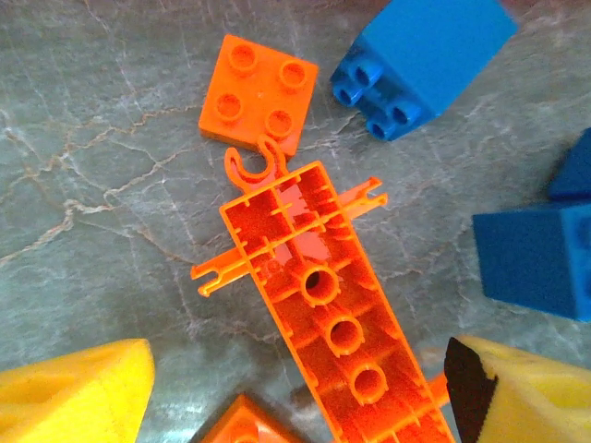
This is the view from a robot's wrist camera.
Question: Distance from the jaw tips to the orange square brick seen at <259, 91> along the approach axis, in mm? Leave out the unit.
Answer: 51

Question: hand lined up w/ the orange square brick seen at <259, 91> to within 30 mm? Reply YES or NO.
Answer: NO

